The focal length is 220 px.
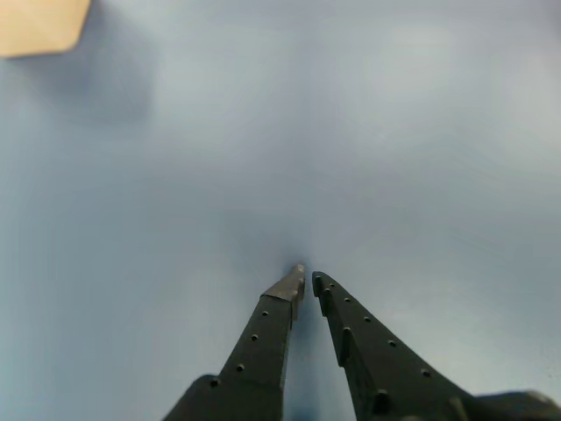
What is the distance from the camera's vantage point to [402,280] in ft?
0.39

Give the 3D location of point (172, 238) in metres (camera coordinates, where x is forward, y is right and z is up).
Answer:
(0.132, -0.063, -0.017)

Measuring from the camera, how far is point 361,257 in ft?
0.40

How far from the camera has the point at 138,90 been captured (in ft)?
0.48

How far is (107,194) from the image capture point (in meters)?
0.14

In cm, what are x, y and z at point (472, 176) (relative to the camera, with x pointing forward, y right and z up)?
(12.3, 11.4, 1.9)

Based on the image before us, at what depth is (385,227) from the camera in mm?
124

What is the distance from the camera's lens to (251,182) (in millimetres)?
133

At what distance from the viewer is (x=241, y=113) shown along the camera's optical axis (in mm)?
138

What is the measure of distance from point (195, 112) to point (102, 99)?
0.07 meters

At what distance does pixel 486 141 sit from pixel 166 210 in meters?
0.20

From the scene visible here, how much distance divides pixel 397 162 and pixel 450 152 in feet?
0.10

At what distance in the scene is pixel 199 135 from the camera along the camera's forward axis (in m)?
0.14

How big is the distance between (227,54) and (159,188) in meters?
0.10
